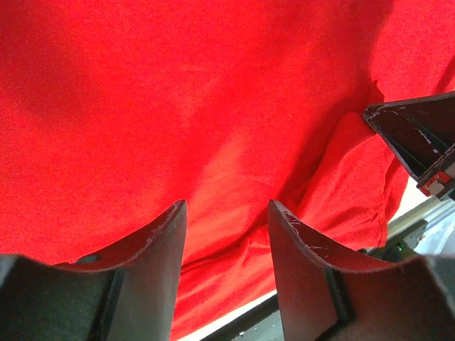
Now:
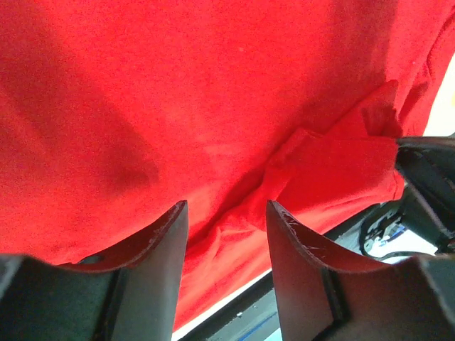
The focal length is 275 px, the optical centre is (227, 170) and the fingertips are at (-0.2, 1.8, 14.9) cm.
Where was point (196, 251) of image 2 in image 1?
[230, 256]
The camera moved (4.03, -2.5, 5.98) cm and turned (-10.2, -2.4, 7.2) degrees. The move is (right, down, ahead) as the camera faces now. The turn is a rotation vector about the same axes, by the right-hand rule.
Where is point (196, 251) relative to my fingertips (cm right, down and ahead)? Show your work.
Same point in image 1: (230, 256)
Lens distortion: small
With the camera's turn undone = (230, 256) rotated by (10.2, 2.4, -7.2) degrees = (249, 203)
Shift in x = 249 - 196 = 53 px
Pixels from centre = 249 - 227 = 22 px
Depth = (focal length * move right - pixels from centre * move ahead) / shift = (275 * 4.03 - 22 * 5.98) / 53 = (1108.25 - 131.56) / 53 = 976.69 / 53 = 18.4 cm
Right of the camera = (x - centre x) * depth / focal length = (196 - 227) * 18.4 / 275 = -2.1 cm
Down from the camera = (y - centre y) * depth / focal length = (251 - 170) * 18.4 / 275 = 5.4 cm
From the fingertips = (right, down, depth) - fingertips = (-2.1, 5.4, 18.4) - (-0.2, 1.8, 14.9) = (-1.9, 3.6, 3.5) cm
Would the fingertips close on that exact spot? no
